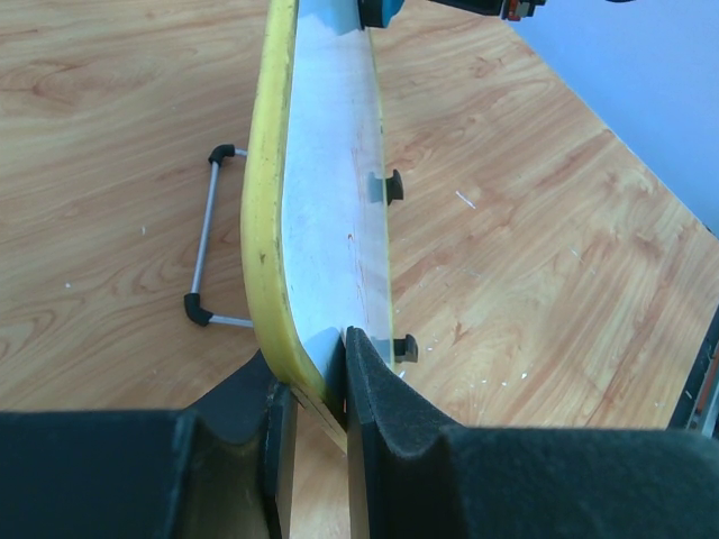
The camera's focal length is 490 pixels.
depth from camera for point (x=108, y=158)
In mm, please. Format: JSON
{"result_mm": 335}
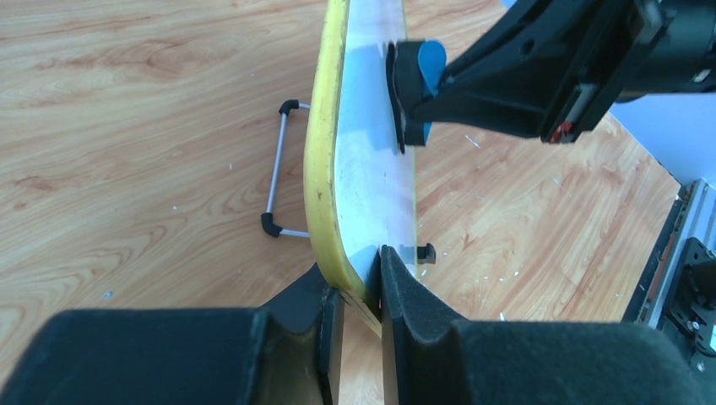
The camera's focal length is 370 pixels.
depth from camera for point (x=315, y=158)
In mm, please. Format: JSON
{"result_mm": 85}
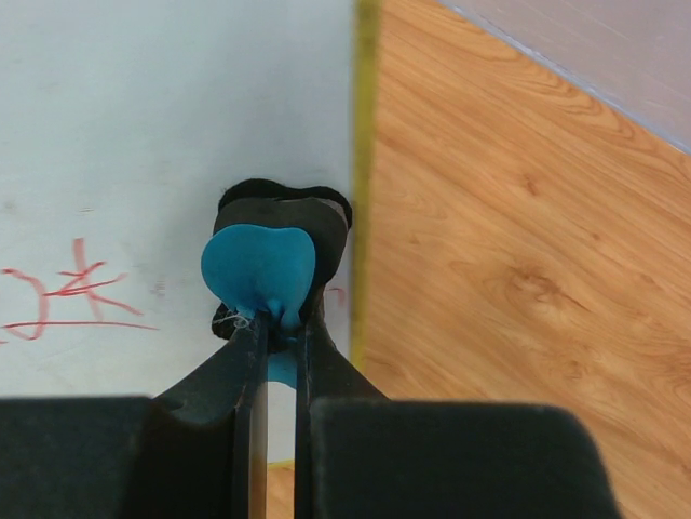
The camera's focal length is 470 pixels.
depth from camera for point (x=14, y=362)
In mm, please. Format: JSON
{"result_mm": 149}
